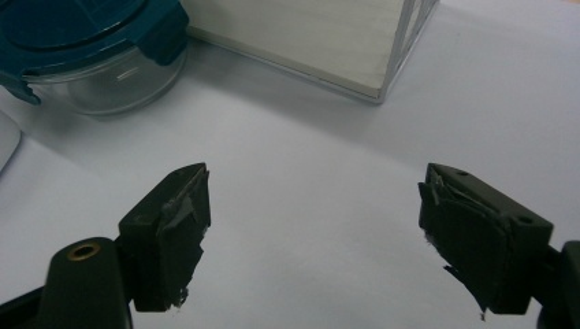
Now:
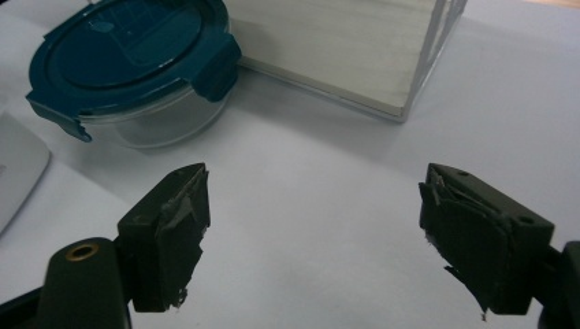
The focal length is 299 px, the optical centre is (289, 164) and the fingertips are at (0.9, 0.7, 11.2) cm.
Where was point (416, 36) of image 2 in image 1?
[394, 20]
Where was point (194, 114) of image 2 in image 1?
[146, 82]
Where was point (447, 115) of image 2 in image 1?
[425, 98]
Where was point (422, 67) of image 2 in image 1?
[397, 50]
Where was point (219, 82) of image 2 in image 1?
[166, 46]
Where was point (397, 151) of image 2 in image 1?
[375, 133]
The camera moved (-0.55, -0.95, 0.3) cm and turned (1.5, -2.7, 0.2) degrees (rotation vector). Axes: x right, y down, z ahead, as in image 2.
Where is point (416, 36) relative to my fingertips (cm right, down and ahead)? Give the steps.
Match in image 1: (394, 20)
Lens distortion: small
Without the rotation = (394, 20) rotated by (-1.5, 2.7, -0.2) degrees = (408, 27)
Shift in y = 27 − 36 = -9 px, too small to triangulate
Depth by eye ≈ 26.4 cm
Right of the camera = (x − centre x) × depth / focal length = (416 − 289) × 26.4 / 299 = 11.2 cm
Down from the camera = (y − centre y) × depth / focal length = (36 − 164) × 26.4 / 299 = -11.3 cm
Offset = (right, down, depth) − fingertips = (11.2, -11.3, 26.4) − (0.9, 0.7, 11.2) = (10.3, -12.0, 15.2) cm
Would the fingertips close on that exact spot? no
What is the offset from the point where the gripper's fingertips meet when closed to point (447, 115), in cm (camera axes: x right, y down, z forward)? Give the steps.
Match in image 1: (425, 98)
Lens distortion: small
Without the rotation = (425, 98) rotated by (-1.5, 2.7, -0.2) degrees = (441, 104)
Shift in y = 104 − 115 = -11 px
Pixels from centre = 104 − 164 = -60 px
Depth = (focal length × move down − pixels from centre × move ahead) / shift = (299 × (-0.95) − (-60) × 0.3) / (-11) = (-284.05 − (-18)) / (-11) = -266.05 / (-11) = 24.2 cm
Right of the camera ≈ 13.0 cm
Down from the camera ≈ -3.9 cm
Offset = (right, down, depth) − fingertips = (13.0, -3.9, 24.2) − (0.9, 0.7, 11.2) = (12.1, -4.6, 13.0) cm
Would the fingertips close on that exact spot? no
